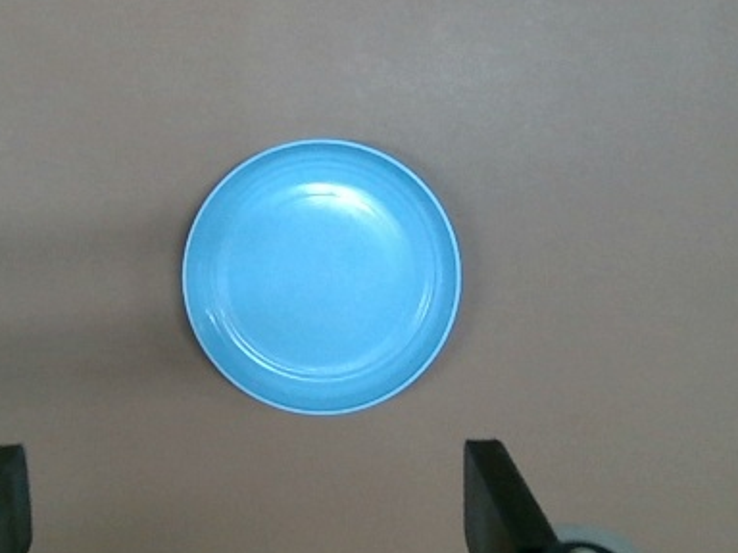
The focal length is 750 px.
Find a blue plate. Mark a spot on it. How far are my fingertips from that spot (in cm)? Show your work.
Where the fingertips would meet: at (249, 452), depth ≈ 16.4 cm
Blue plate: at (321, 260), depth ≈ 54.4 cm
Ahead = object depth − fingertip depth = 54.4 − 16.4 = 38.0 cm
Right of the fingertips ≈ 2.8 cm
Down from the fingertips ≈ -0.3 cm
Total distance = √(ahead² + right² + down²) = √(38.0² + 2.8² + (-0.3)²) = 38.1 cm
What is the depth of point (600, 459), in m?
0.55
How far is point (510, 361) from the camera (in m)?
0.55
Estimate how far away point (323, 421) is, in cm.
55.6
